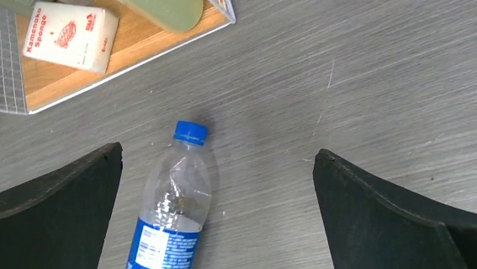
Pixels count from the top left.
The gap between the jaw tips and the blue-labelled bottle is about 17 cm.
